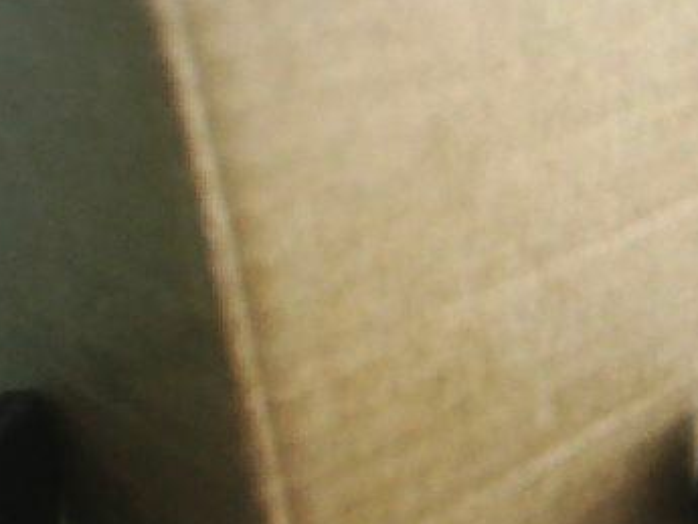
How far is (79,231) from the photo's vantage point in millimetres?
99

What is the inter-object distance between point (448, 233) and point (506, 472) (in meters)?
0.028

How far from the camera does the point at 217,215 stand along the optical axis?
8.1cm

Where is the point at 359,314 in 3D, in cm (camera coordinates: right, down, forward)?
(0.1, 0.5, 9.0)

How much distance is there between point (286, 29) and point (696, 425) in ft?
0.253

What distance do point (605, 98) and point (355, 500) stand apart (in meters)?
0.050

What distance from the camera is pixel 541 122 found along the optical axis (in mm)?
101

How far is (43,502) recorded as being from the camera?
4.56 inches

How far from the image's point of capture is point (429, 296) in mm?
95

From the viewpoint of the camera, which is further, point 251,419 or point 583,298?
point 583,298

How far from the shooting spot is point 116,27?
8.1 cm

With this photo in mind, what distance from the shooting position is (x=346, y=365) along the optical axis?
0.297 feet

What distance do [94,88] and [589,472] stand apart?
69 millimetres

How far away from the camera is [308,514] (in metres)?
0.090

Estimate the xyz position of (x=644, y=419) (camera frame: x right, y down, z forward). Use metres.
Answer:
(0.035, 0.019, 0.120)

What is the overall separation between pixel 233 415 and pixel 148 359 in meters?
0.013

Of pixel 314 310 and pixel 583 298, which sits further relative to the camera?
pixel 583 298

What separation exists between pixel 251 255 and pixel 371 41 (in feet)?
0.072

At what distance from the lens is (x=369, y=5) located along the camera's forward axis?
3.40 inches

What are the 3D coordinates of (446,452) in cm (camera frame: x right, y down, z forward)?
(1.0, 1.9, 10.0)

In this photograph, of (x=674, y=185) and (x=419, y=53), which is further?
(x=674, y=185)
